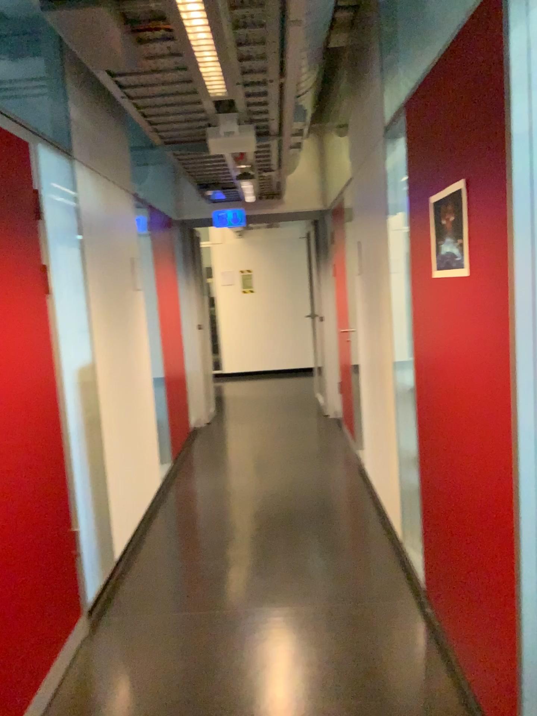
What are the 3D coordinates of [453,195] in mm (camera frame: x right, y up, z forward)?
(540, 449, 1740)

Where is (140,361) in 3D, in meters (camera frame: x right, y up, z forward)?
(-0.92, -0.08, 4.32)

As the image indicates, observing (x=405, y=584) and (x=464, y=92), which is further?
(x=405, y=584)

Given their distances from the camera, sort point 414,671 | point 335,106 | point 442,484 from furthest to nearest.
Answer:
point 335,106, point 414,671, point 442,484

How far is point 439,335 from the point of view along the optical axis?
2021mm

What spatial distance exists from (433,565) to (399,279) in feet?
4.26

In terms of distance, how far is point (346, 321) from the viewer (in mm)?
4523

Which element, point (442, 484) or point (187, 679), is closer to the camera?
point (442, 484)

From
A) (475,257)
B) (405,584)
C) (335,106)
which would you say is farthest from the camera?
(335,106)

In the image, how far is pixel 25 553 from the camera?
214 cm

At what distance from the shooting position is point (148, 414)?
4.38 metres

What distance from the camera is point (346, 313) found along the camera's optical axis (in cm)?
448

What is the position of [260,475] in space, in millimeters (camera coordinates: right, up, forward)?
(-55, -960, 4582)

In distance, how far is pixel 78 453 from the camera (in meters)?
2.79

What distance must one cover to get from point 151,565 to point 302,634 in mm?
1061

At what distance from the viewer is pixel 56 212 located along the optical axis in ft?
8.84

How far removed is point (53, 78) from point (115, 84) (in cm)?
64

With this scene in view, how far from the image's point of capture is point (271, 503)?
13.1 feet

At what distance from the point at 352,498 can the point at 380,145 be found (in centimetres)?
225

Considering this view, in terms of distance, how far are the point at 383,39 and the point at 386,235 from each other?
1.00 m

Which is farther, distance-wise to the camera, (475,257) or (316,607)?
(316,607)

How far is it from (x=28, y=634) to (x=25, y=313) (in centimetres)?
117

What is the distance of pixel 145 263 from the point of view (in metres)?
4.82
